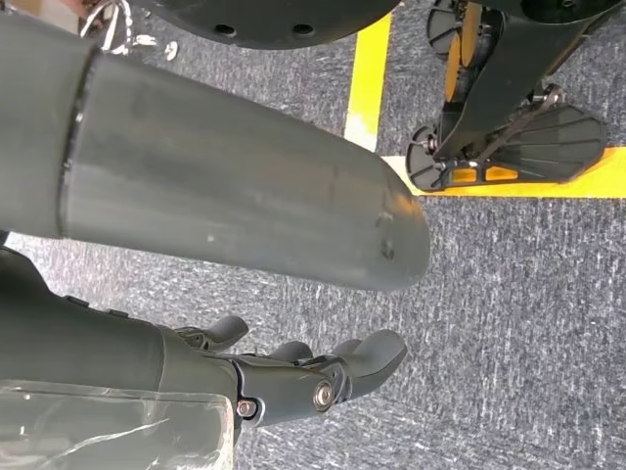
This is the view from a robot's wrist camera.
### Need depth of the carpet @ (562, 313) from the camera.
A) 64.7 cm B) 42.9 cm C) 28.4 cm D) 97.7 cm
A

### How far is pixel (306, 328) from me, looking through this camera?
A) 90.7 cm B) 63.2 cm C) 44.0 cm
A

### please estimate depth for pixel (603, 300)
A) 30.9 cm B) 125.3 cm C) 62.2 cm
C

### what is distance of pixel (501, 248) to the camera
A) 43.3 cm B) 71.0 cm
B

